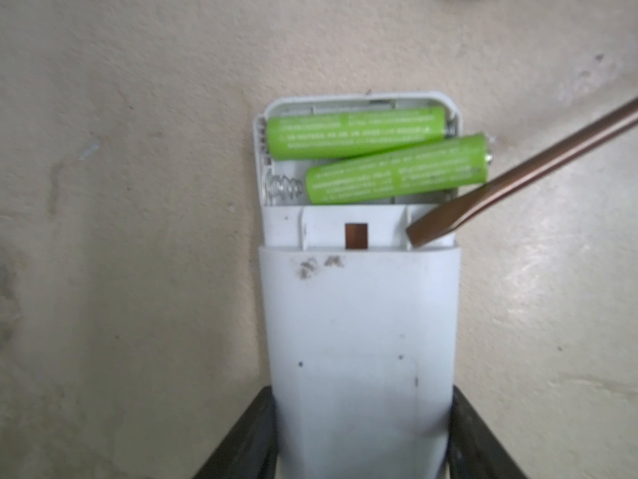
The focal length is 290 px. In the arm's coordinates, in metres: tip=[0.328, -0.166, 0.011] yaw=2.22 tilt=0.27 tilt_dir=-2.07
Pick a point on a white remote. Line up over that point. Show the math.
White remote: at (360, 346)
Spot straight below the gripper: (356, 404)
Offset right in the picture ≈ 0.002 m
Offset up in the picture ≈ 0.030 m
Picture right, in the arm's axes = (cos(yaw), sin(yaw)) = (cos(2.22), sin(2.22)) = (-0.605, 0.797)
Picture up, in the arm's axes = (-sin(yaw), cos(yaw)) = (-0.797, -0.605)
Move = offset right · picture right + offset up · picture up = 0.002 · (-0.605, 0.797) + 0.030 · (-0.797, -0.605) = (-0.025, -0.017) m
New position = tip + move = (0.328, -0.166) + (-0.025, -0.017) = (0.303, -0.183) m
Length of the move = √((-0.025)² + (-0.017)²) = 0.030 m
Lined up before the move (within 0.02 m)? 0.030 ≥ 0.02, so no
